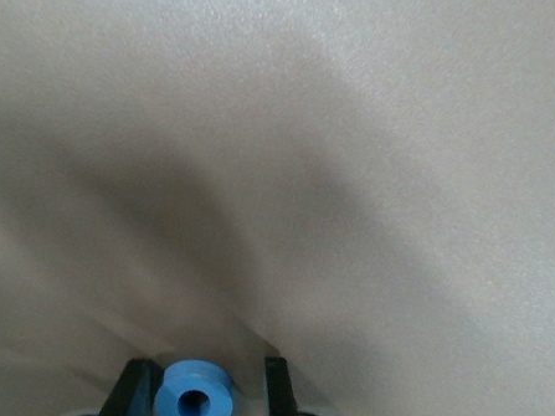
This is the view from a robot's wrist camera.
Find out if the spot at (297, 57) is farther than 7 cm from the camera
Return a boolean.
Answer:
True
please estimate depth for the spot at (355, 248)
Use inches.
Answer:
5.8 in
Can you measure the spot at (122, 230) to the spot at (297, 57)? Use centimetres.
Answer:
6.9 cm
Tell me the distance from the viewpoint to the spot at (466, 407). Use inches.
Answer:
6.7 in
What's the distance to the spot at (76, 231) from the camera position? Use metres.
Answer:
0.136 m
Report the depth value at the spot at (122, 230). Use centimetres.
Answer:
13.7 cm
